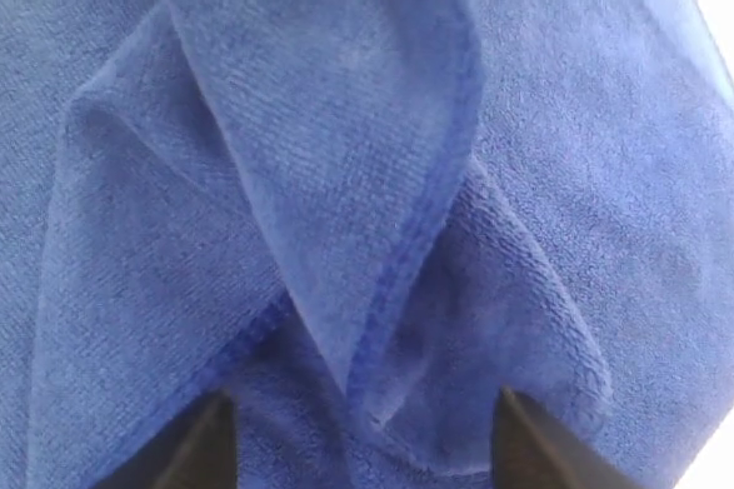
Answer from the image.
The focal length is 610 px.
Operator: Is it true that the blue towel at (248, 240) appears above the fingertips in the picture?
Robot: Yes.
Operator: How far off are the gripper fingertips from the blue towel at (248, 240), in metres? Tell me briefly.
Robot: The separation between the fingertips and the blue towel at (248, 240) measures 0.055m.
